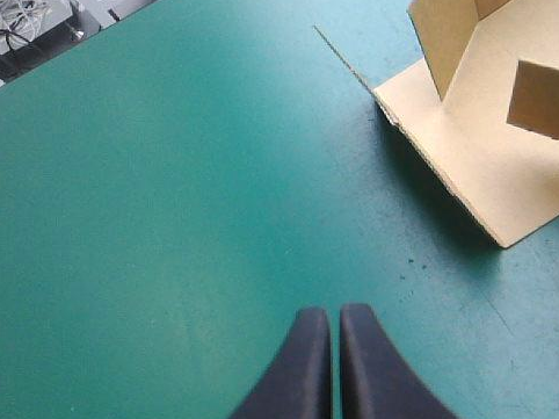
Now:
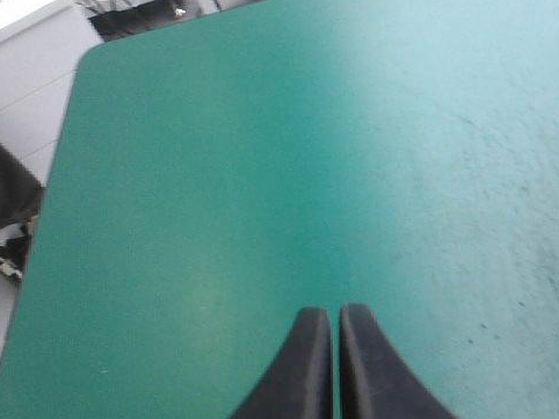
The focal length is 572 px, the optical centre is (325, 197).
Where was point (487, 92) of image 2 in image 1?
[375, 43]
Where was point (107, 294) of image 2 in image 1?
[67, 328]
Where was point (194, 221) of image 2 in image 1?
[133, 236]
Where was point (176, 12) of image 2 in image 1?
[74, 35]
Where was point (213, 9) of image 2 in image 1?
[112, 22]
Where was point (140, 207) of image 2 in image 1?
[78, 237]
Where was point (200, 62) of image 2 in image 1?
[100, 82]
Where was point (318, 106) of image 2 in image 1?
[224, 96]
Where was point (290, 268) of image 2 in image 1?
[234, 255]
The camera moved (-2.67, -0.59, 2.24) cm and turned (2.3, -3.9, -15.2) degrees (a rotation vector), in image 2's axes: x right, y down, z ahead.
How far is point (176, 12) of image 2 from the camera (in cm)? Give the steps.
Same point in image 1: (74, 35)
Lens distortion: small
With the camera's turn undone = (74, 35) rotated by (-2.3, 3.9, 15.2) degrees = (167, 10)
Shift in x = 167 - 176 = -9 px, too small to triangulate
Depth ≈ 217.0 cm
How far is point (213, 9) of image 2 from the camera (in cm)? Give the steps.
Same point in image 1: (112, 22)
Lens distortion: small
With the camera's turn undone = (112, 22) rotated by (-2.3, 3.9, 15.2) degrees = (205, 7)
Shift in x = 205 - 213 = -8 px, too small to triangulate
Depth ≈ 203.2 cm
